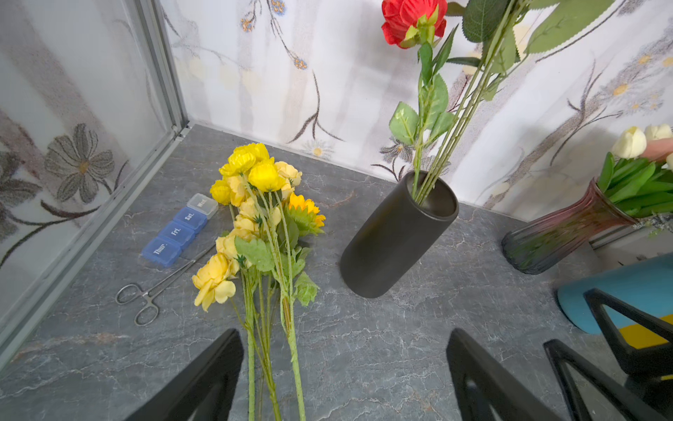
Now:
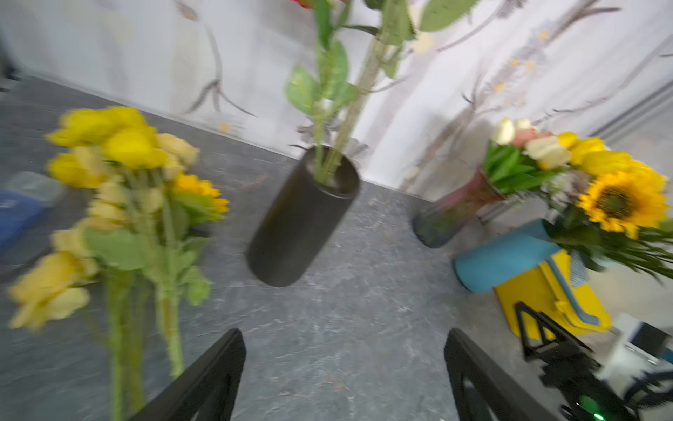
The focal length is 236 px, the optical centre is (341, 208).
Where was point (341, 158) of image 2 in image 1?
[435, 181]
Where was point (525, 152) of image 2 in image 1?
[666, 166]
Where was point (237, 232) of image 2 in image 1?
[330, 244]
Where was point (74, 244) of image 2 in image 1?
[228, 248]
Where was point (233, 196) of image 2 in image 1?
[327, 212]
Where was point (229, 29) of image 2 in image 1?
[329, 72]
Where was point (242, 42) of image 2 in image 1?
[339, 80]
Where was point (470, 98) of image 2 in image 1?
[578, 105]
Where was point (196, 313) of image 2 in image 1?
[302, 312]
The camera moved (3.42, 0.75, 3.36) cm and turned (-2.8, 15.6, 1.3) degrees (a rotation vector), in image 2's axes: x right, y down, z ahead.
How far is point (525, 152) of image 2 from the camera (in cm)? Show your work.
Same point in image 1: (666, 166)
Lens distortion: small
Corrected for the turn = (666, 166) rotated by (2.8, -15.6, -1.3) degrees = (529, 161)
Shift in y = 161 - 152 = 9 px, too small to triangulate
Depth: about 41.1 cm
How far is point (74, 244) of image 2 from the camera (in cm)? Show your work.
Same point in image 1: (228, 248)
Lens distortion: small
Corrected for the turn = (228, 248) rotated by (2.8, -15.6, -1.3) degrees = (137, 247)
Shift in x = 137 - 74 = 63 px
Pixels from centre = 137 - 341 = -204 px
Depth = (focal length * move right - pixels from centre * move ahead) / shift = (236 * 3.42 - (-204) * 3.36) / 63 = (807.12 - (-685.44)) / 63 = 1492.56 / 63 = 23.7 cm
